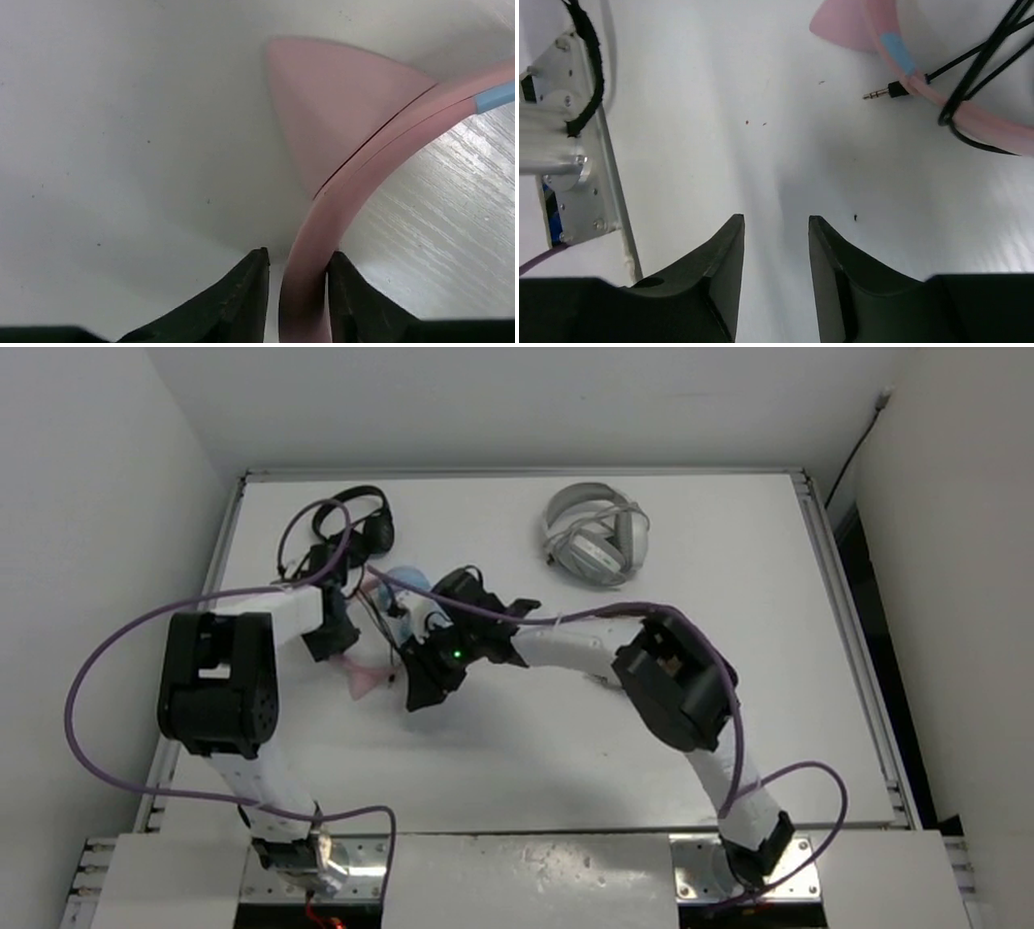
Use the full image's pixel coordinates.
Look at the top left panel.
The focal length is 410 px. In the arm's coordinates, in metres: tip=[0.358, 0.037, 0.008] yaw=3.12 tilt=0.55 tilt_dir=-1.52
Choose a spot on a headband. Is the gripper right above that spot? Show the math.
Headband: pixel (394, 148)
Spot straight below the gripper: (298, 254)
Gap right in the picture ≈ 0.029 m
Gap up in the picture ≈ 0.047 m
Picture right, in the arm's axes = (cos(yaw), sin(yaw)) = (cos(3.12), sin(3.12)) = (-1.000, 0.022)
Picture up, in the arm's axes = (-sin(yaw), cos(yaw)) = (-0.022, -1.000)
Move = gap right × picture right + gap up × picture up = 0.029 × (-1.000, 0.022) + 0.047 × (-0.022, -1.000) = (-0.030, -0.046) m
New position = tip + move = (0.358, 0.037) + (-0.030, -0.046) = (0.328, -0.009) m
Length of the move = √((-0.030)² + (-0.046)²) = 0.055 m
Lined up (within 0.02 m)? 0.055 ≥ 0.02, so no
